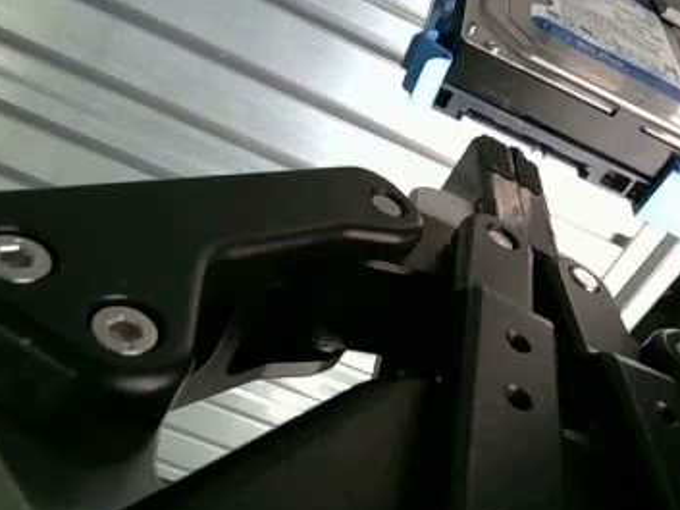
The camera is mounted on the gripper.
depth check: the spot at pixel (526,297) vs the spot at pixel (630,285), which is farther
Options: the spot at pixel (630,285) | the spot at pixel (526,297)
the spot at pixel (630,285)
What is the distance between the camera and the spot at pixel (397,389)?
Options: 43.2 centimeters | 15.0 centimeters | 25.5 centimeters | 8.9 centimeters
8.9 centimeters
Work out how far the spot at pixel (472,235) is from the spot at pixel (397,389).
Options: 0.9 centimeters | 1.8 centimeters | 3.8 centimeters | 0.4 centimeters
3.8 centimeters
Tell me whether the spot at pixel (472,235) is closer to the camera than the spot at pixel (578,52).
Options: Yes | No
Yes
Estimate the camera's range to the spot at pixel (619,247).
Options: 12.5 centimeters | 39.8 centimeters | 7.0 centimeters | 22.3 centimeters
39.8 centimeters
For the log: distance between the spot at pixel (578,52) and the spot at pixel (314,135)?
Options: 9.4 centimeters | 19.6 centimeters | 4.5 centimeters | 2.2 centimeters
19.6 centimeters
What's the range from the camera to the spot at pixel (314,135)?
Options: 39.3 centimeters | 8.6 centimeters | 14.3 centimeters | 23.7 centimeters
39.3 centimeters
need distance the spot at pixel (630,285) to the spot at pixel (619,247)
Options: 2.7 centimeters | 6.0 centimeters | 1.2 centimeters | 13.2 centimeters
2.7 centimeters
